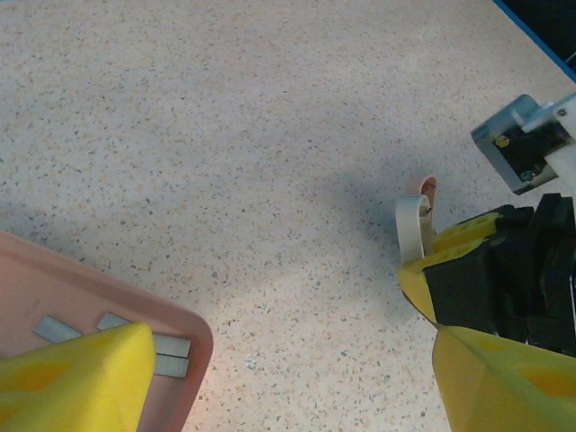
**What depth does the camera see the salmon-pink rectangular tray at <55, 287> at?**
0.242 metres

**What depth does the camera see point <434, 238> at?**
0.250 metres

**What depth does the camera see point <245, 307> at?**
0.269 metres

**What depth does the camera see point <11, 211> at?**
0.260 metres

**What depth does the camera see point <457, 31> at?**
0.544 metres

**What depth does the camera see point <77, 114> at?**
0.311 metres

